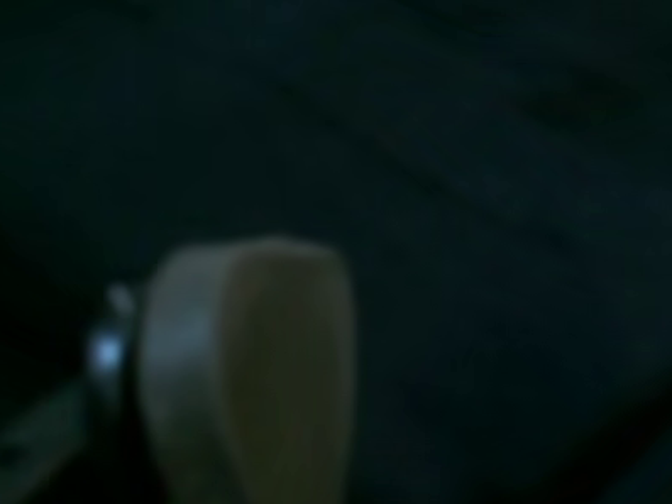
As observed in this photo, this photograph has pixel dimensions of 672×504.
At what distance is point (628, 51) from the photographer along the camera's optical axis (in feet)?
0.65

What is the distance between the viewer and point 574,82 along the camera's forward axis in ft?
0.64

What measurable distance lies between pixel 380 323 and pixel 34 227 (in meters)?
0.06

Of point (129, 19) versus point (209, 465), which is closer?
point (209, 465)

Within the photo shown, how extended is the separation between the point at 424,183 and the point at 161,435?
0.397 feet

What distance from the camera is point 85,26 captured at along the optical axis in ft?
0.65

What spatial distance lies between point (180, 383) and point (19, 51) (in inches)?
5.26

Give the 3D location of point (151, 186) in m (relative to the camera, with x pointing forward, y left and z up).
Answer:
(0.194, 0.032, 0.011)

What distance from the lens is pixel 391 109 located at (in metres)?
0.20

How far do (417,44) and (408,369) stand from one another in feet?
0.21

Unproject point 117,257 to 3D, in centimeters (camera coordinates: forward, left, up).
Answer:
(19.0, 3.8, -0.2)

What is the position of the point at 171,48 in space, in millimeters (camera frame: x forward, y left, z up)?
(197, 28, 37)

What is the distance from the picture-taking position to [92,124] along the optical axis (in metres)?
0.20

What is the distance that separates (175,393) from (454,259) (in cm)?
11.7

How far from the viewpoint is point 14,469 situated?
80 millimetres

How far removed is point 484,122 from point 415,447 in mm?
68

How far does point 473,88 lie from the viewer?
196mm

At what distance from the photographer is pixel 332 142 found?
19.5 cm

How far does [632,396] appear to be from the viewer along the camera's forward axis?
17.9 centimetres

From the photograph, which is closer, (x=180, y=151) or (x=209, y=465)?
(x=209, y=465)
